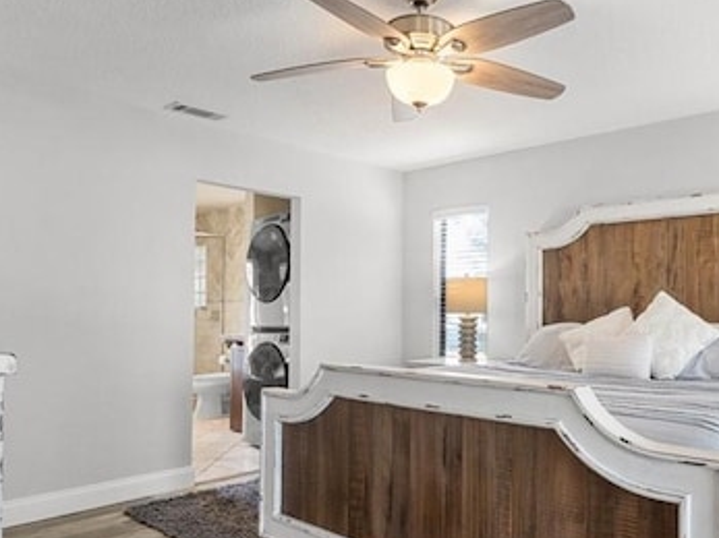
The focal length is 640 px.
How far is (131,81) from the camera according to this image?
383cm

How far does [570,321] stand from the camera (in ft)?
14.2

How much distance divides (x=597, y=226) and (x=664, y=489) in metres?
2.95

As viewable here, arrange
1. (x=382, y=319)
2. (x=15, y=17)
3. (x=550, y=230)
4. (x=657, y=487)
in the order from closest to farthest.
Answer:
(x=657, y=487)
(x=15, y=17)
(x=550, y=230)
(x=382, y=319)

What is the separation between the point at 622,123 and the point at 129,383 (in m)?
3.54

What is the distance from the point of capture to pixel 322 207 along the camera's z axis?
5222 millimetres

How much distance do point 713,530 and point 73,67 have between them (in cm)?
362

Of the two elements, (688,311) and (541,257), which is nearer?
(688,311)

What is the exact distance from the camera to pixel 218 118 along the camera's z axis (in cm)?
445

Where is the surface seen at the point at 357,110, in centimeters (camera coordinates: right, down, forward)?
(1, -98, 416)

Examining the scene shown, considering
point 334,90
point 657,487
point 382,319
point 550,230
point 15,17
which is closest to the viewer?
point 657,487

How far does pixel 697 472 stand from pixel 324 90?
2949mm

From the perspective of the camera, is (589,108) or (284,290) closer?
(589,108)

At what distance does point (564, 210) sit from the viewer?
15.0ft

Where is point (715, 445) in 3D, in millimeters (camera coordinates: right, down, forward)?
(1042, 519, 1723)

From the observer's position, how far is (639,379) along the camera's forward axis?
313cm

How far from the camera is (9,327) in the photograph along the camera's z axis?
3770mm

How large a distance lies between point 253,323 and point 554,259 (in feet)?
8.53

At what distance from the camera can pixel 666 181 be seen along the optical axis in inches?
157

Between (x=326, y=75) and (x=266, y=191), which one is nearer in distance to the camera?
(x=326, y=75)

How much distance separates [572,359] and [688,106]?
1.69 m

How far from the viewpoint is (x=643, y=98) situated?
3624 millimetres

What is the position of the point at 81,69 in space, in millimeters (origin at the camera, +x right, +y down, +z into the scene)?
(-1405, -1024, 3707)
